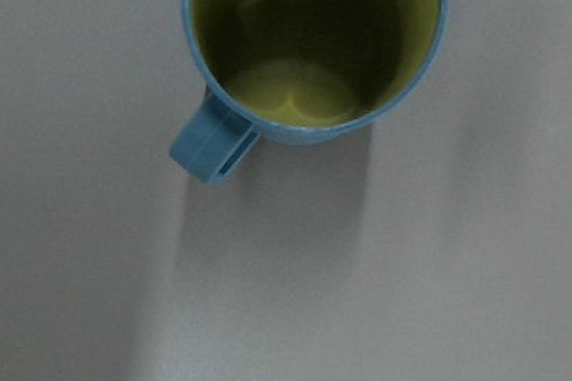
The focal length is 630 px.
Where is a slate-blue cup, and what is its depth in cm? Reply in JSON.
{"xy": [316, 25], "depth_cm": 29.0}
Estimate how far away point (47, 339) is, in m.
0.294
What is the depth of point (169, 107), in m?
0.290
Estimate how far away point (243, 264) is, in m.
0.299
